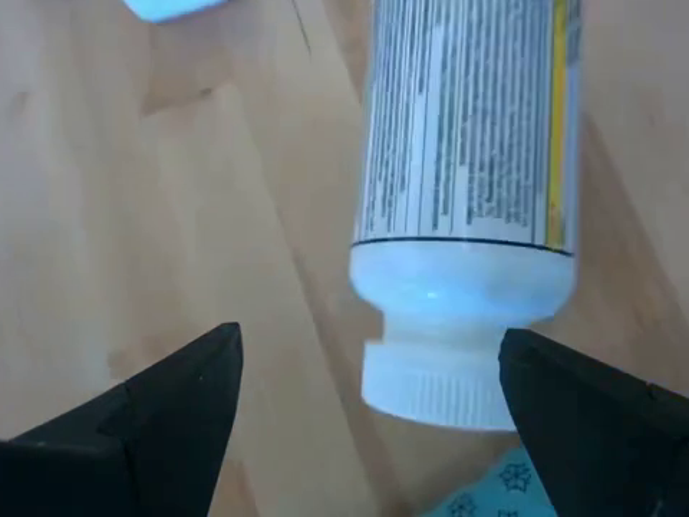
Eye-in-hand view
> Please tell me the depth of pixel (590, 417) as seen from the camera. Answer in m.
0.075m
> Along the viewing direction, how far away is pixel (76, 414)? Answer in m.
0.062m
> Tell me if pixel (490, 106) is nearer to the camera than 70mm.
no
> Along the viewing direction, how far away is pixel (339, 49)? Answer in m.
0.197m
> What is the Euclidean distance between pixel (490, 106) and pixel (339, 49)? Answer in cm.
10.1cm
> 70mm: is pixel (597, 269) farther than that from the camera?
yes
